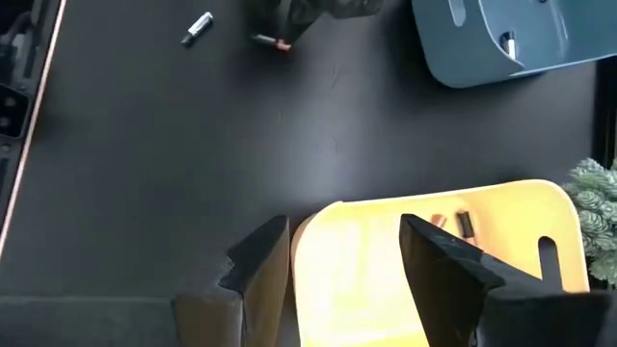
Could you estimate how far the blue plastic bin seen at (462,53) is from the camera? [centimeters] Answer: 33.7 cm
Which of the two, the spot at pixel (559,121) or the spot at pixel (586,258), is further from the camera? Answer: the spot at pixel (559,121)
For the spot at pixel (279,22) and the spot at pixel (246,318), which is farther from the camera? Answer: the spot at pixel (279,22)
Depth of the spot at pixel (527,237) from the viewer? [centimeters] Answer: 34.0 cm
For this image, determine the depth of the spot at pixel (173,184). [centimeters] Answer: 31.5 cm
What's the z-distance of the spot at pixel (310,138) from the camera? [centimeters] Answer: 35.7 cm
